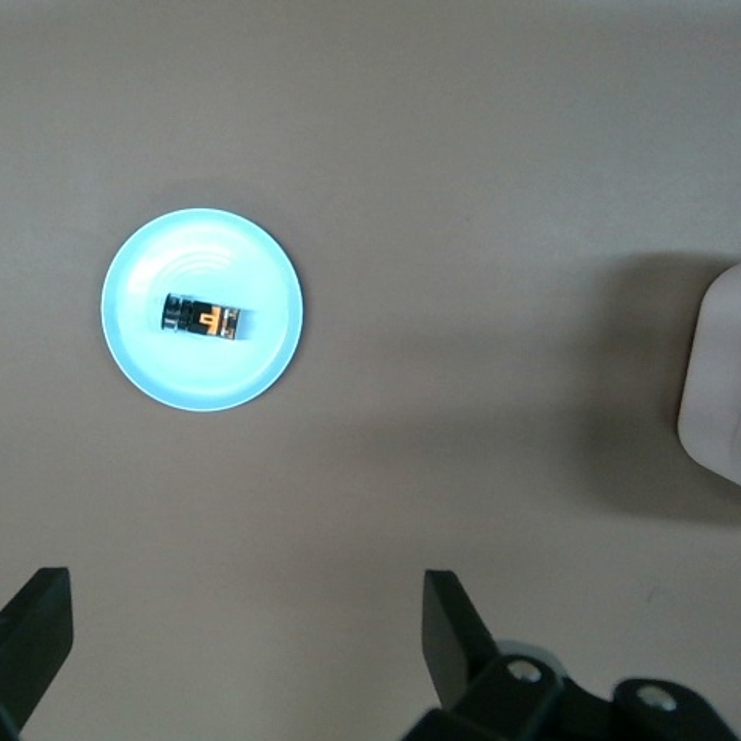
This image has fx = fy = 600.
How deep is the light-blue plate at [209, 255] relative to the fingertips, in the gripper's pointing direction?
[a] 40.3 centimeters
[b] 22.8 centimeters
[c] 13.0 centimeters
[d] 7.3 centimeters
a
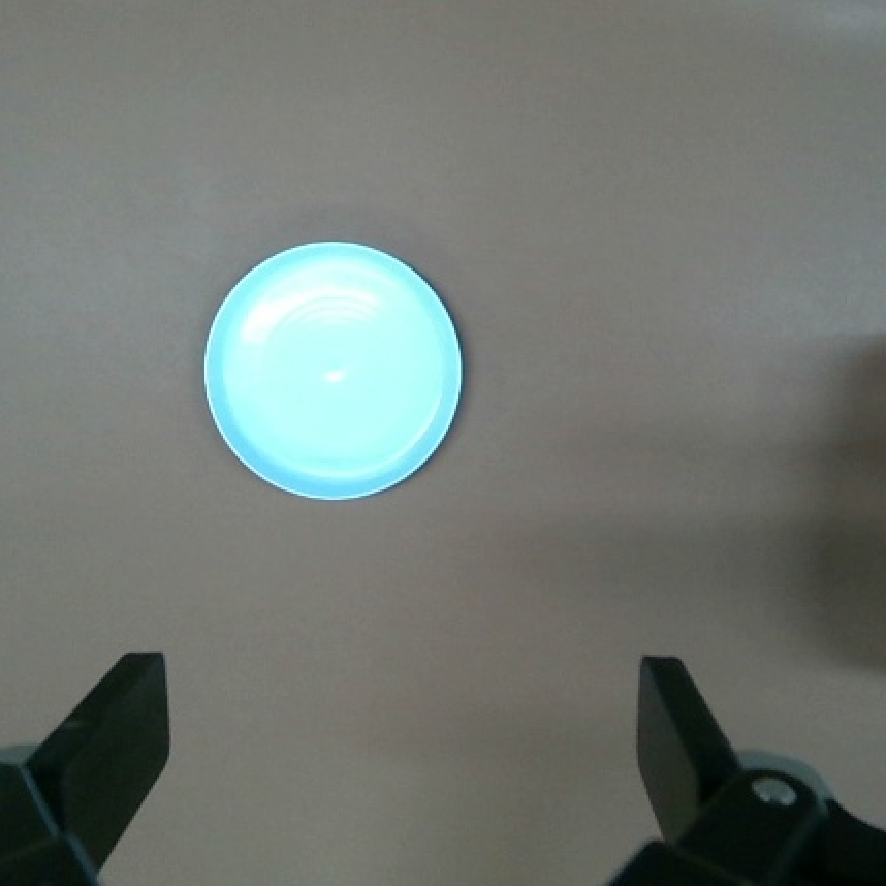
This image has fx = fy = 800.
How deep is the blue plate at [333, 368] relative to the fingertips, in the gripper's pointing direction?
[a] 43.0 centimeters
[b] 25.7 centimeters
a
